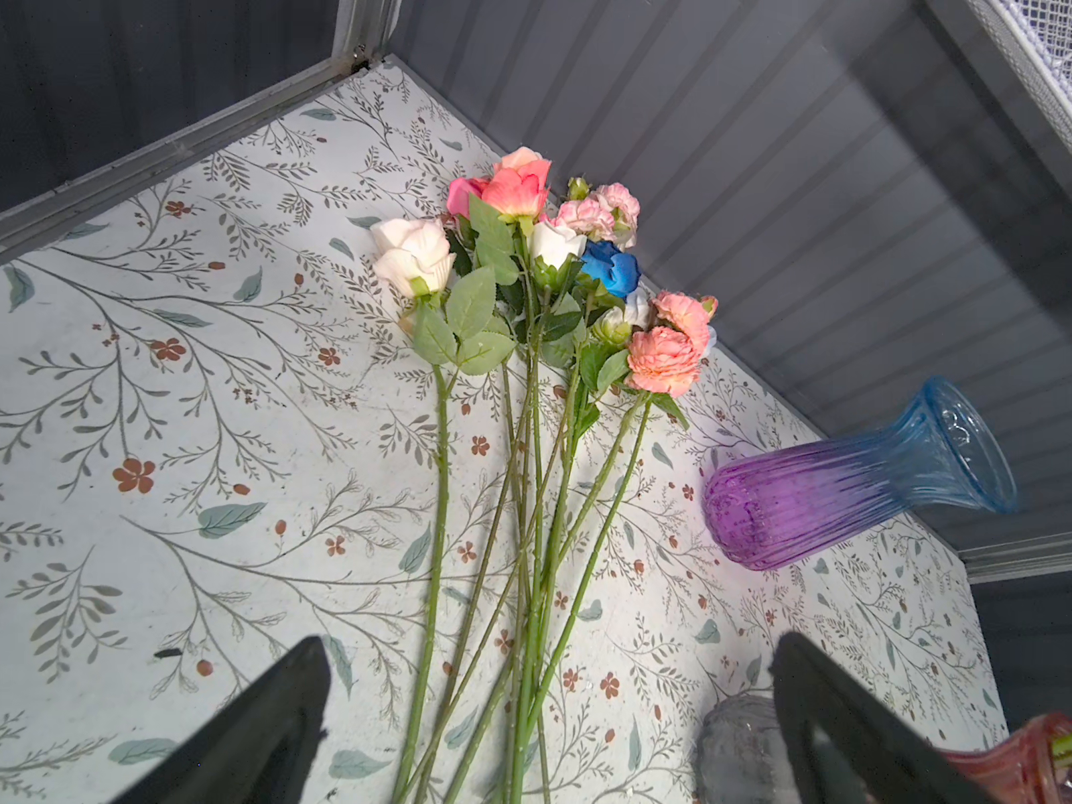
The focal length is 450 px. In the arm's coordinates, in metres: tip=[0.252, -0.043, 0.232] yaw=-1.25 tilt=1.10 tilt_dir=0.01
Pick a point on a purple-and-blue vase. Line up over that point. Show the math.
Purple-and-blue vase: at (847, 488)
Going straight down, the gripper lands at: (348, 686)
Gap right in the picture ~ 0.333 m
Gap up in the picture ~ 0.128 m
Picture right, in the arm's axes = (cos(yaw), sin(yaw)) = (cos(-1.25), sin(-1.25)) = (0.315, -0.949)
Picture up, in the arm's axes = (-sin(yaw), cos(yaw)) = (0.949, 0.315)
Move = gap right * picture right + gap up * picture up = 0.333 * (0.315, -0.949) + 0.128 * (0.949, 0.315) = (0.226, -0.276) m
New position = tip + move = (0.252, -0.043) + (0.226, -0.276) = (0.478, -0.319) m
Length of the move = sqrt(0.226**2 + (-0.276)**2) = 0.357 m
Already lined up (within 0.02 m)? 0.357 >= 0.02, so no
